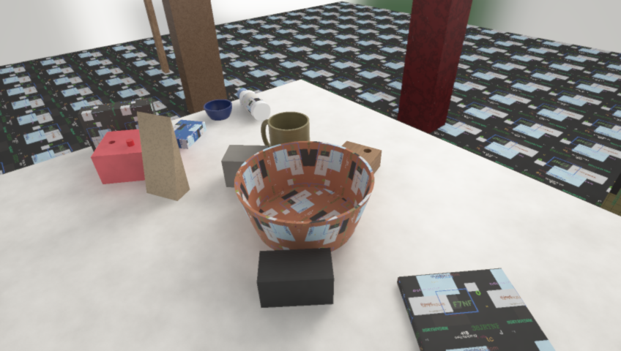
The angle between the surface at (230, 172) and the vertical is 0°.
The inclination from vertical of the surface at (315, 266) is 90°.
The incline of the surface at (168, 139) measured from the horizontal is 76°.
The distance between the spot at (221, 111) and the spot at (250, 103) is 6.8cm.
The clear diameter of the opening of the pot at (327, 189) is 19.3cm.
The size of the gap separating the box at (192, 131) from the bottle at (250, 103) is 10.7cm.
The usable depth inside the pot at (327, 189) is 7.8cm.
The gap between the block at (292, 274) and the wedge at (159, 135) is 22.9cm.
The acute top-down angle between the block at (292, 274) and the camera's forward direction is 88°.
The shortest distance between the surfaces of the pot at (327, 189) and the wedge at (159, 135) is 12.1cm.
